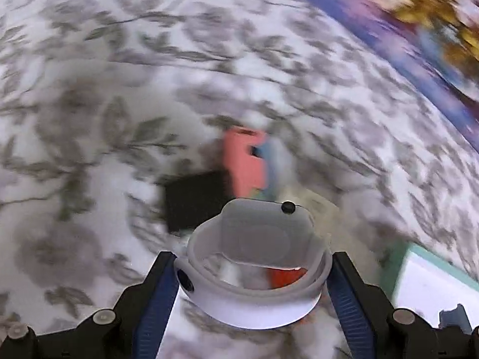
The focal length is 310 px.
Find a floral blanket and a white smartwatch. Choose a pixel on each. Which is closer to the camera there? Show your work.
Floral blanket: at (78, 63), depth ≈ 23.7 cm
White smartwatch: at (252, 231), depth ≈ 12.4 cm
Depths: 12.4 < 23.7
Answer: white smartwatch
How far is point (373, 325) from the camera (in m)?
0.071
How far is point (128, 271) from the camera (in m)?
0.203
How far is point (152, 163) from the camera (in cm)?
23.8
